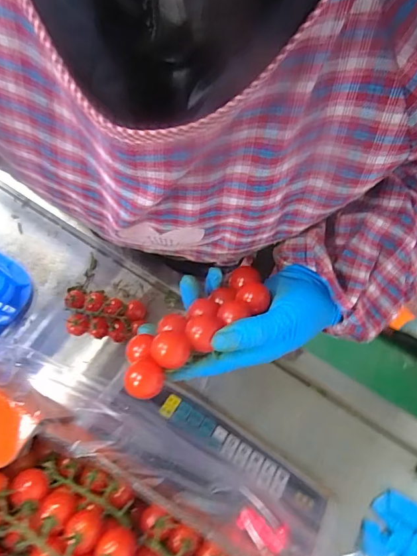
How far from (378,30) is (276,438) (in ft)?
1.445

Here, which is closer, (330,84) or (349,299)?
(330,84)

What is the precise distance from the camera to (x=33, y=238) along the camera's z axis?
56.3 centimetres

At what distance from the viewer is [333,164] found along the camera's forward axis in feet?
0.737

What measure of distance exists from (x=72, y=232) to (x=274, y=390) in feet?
1.145

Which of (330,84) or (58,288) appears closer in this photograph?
(330,84)

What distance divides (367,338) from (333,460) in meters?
0.256

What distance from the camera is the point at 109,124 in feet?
0.555

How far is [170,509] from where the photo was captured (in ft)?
1.008

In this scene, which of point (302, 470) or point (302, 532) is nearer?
point (302, 532)

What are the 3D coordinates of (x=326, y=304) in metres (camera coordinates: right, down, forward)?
(0.086, 0.019, 0.290)

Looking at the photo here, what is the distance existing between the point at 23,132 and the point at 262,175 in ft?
0.434

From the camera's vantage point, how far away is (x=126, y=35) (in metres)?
0.162

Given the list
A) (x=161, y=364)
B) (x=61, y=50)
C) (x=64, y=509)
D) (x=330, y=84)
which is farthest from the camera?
(x=64, y=509)

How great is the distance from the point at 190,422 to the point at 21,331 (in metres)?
0.256

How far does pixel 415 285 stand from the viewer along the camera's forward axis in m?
0.319

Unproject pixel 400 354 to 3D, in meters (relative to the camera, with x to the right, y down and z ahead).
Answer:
(0.620, 0.249, 1.292)

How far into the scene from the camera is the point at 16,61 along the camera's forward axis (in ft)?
0.597

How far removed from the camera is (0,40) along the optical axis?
17.5cm

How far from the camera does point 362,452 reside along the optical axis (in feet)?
1.603

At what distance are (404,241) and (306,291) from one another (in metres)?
0.082

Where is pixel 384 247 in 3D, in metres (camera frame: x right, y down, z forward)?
(0.131, -0.023, 0.298)

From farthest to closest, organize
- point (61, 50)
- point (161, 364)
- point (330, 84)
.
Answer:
point (161, 364)
point (330, 84)
point (61, 50)
